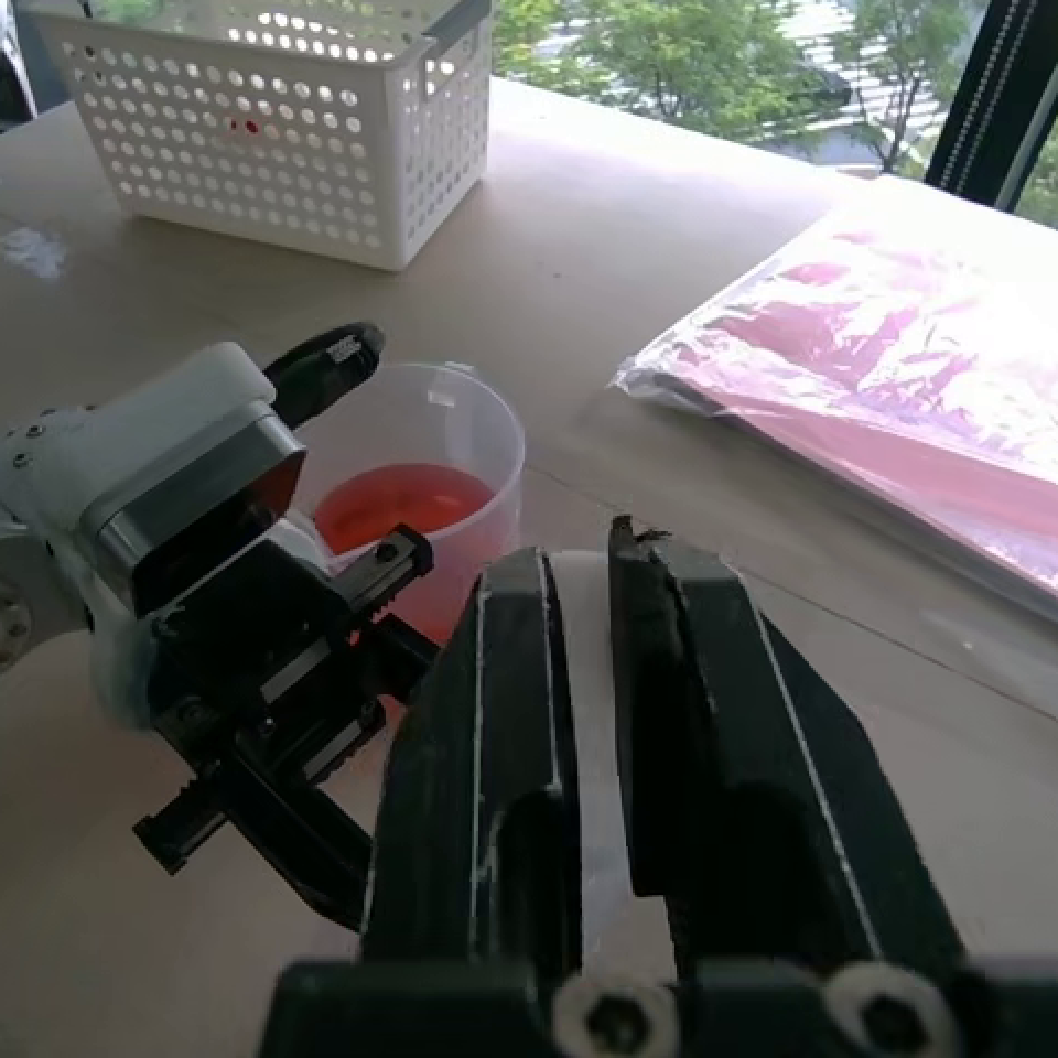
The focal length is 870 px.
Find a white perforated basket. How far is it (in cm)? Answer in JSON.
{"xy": [261, 113], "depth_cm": 49.2}
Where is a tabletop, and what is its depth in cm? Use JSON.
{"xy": [713, 474], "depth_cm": 44.1}
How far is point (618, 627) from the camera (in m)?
0.082
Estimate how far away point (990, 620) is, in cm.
38.0
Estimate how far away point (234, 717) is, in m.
0.209
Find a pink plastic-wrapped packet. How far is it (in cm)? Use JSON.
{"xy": [933, 417], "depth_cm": 44.7}
